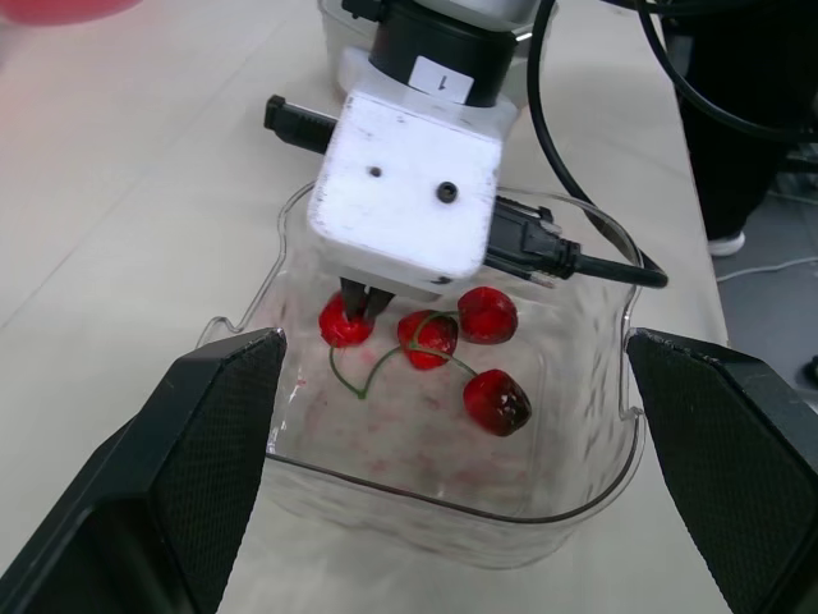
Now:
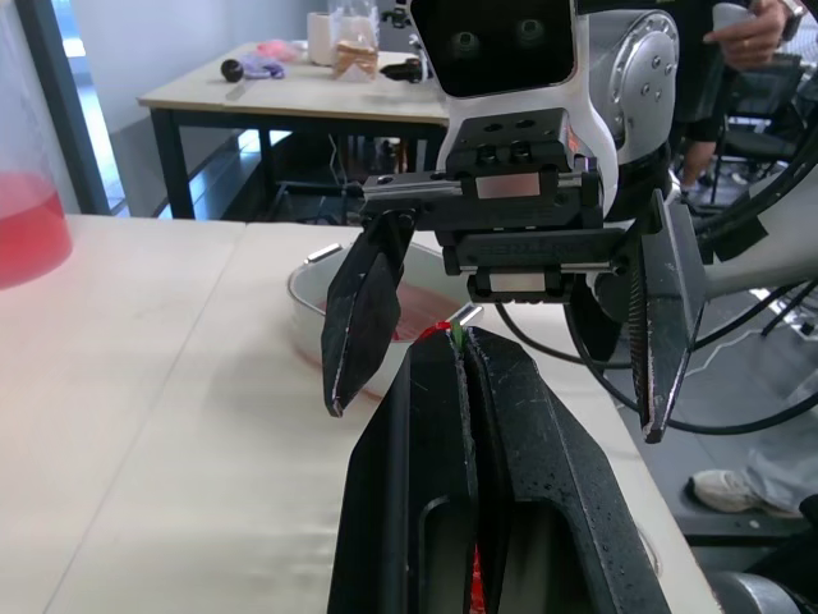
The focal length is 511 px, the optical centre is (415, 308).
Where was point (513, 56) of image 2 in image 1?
out of view
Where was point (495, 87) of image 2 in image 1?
out of view
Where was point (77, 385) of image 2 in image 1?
[124, 102]
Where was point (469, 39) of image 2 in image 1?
out of view
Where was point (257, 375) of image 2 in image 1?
hidden
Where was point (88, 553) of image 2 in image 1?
[103, 226]
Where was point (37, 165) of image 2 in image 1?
out of view
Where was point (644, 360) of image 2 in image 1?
on the gripper
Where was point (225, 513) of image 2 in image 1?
[225, 215]
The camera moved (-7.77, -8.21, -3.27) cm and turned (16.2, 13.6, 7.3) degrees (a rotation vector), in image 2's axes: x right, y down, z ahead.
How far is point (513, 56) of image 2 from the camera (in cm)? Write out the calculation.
Same point in image 1: out of view, so can't triangulate
Depth ≈ 14.2 cm
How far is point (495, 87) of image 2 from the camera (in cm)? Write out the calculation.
Same point in image 1: out of view, so can't triangulate
Depth ≈ 15.0 cm
